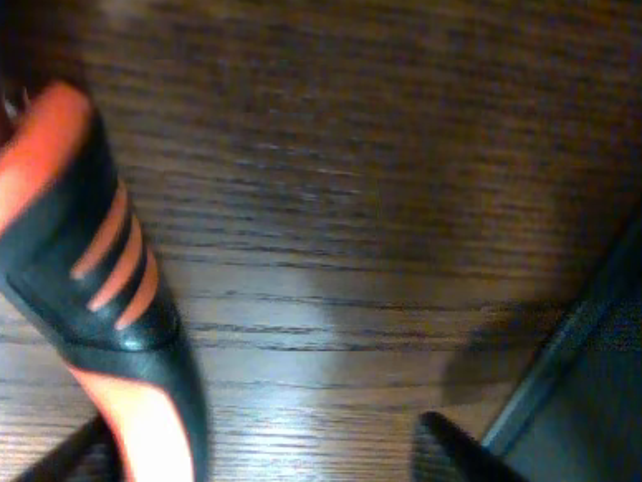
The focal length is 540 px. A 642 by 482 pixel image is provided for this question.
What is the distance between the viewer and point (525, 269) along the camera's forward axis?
3.48 inches

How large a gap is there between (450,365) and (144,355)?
0.186ft

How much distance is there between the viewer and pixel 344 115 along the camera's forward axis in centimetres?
6.6

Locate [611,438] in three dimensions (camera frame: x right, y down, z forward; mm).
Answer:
(44, 30, 85)

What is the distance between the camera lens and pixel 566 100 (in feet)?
0.23

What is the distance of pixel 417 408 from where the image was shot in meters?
0.11

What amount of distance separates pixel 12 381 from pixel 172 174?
4.7cm

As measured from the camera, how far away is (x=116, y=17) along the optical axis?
54 mm

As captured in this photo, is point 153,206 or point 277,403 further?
point 277,403

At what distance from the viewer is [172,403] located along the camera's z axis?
7.4 centimetres

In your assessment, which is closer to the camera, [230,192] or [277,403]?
[230,192]

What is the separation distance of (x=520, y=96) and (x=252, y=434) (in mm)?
74

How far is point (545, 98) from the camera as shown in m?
0.07

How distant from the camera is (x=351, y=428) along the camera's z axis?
106mm

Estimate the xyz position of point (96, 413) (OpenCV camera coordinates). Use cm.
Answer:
(-3.9, 3.0, 9.0)

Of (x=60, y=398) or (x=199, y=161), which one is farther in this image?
(x=60, y=398)

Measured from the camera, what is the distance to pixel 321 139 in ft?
0.22

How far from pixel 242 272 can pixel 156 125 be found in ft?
0.08

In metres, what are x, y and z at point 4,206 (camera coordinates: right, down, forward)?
(-0.031, -0.003, 0.050)
